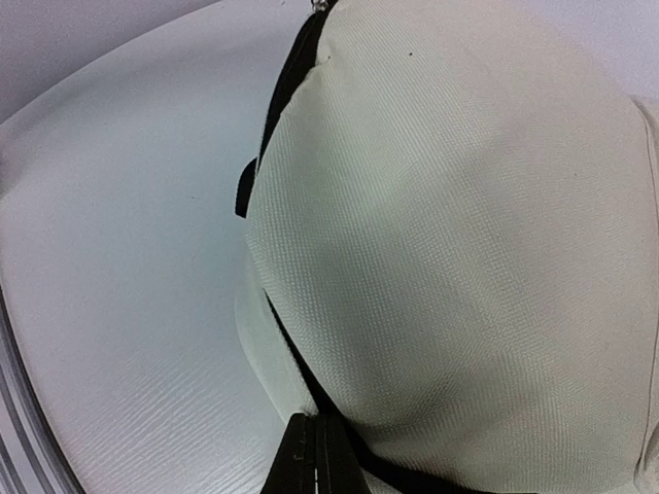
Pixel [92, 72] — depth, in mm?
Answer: That's 391 mm.
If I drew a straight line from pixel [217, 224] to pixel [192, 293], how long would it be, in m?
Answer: Around 0.061 m, point to point.
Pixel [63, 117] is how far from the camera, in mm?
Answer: Roughly 346 mm.
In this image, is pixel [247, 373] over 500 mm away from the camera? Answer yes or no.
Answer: No
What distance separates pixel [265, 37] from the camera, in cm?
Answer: Roughly 42.3 cm.
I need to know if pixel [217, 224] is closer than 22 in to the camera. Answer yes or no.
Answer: Yes
